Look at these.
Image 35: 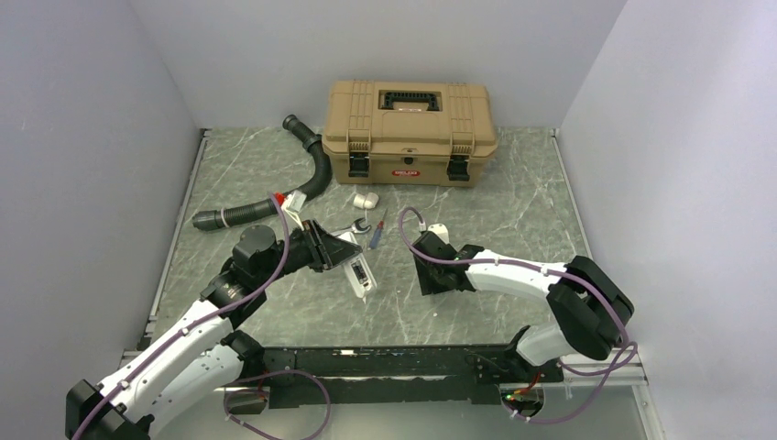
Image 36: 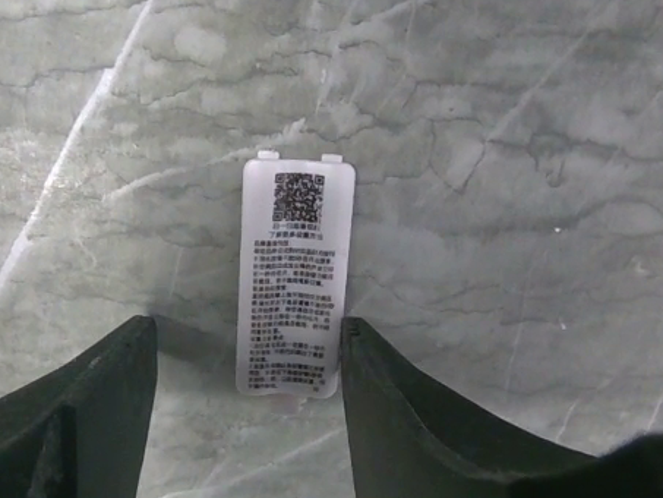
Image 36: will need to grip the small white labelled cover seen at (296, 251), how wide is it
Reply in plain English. From the image, the width of the small white labelled cover seen at (296, 251) is estimated at 2.5 cm.
